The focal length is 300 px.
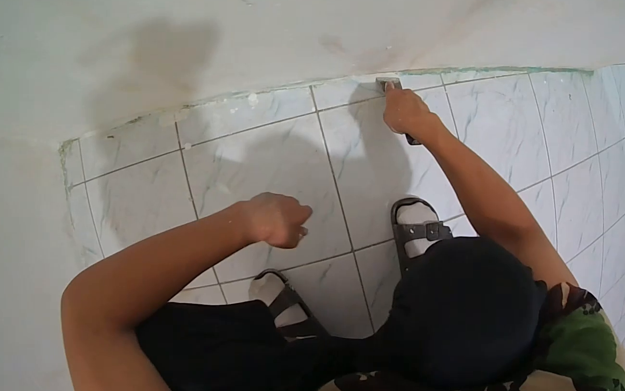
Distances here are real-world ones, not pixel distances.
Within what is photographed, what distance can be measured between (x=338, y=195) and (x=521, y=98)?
54.3 cm

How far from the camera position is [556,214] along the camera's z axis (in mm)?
623

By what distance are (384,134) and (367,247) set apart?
23.8 centimetres

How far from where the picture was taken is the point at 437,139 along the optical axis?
0.390m

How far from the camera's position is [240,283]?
602 mm

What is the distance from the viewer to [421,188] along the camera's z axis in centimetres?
60.0

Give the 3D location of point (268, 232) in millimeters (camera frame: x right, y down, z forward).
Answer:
(-55, 46, 368)

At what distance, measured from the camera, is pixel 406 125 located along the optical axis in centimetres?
42.2

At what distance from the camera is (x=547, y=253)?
247 mm

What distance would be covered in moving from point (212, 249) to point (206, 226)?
1.06 inches

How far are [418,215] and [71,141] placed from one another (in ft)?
2.740

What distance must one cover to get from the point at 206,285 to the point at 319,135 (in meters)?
0.409

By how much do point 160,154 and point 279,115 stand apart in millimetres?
273

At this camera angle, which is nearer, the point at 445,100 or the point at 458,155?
the point at 458,155

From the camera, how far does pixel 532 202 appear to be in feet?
2.023

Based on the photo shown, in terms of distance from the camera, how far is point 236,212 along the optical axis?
339mm

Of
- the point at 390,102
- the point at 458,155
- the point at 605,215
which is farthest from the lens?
the point at 605,215

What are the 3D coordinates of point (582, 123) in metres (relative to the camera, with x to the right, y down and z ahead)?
(0.836, -0.199, 0.607)

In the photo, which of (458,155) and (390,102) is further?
(390,102)

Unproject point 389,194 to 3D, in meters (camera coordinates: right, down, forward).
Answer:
(0.157, -0.002, 0.597)

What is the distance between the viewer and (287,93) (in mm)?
573

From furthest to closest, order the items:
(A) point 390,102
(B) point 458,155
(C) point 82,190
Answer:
(C) point 82,190
(A) point 390,102
(B) point 458,155

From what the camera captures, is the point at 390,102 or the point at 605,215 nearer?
the point at 390,102
